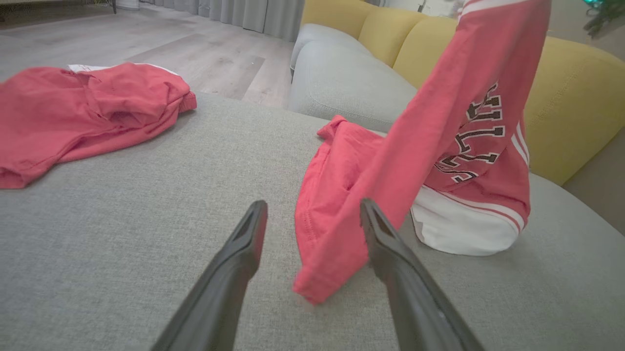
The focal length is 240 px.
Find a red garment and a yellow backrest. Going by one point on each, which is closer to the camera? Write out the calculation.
Red garment: pixel (478, 157), depth ≈ 25.3 cm
Yellow backrest: pixel (389, 22), depth ≈ 172.2 cm
Compare the depths: 25.3 < 172.2
Closer: red garment
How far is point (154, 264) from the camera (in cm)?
16.9
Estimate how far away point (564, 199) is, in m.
0.467
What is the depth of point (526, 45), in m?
0.181
